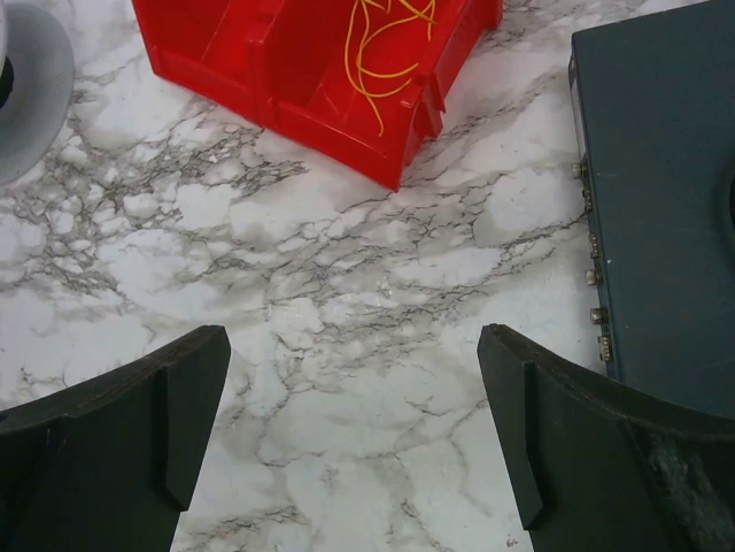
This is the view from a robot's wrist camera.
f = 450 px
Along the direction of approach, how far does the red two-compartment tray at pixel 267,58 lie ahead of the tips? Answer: 220 mm
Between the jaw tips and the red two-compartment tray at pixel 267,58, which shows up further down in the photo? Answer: the jaw tips
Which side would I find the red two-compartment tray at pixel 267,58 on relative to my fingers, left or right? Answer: left
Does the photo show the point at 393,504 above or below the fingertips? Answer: below
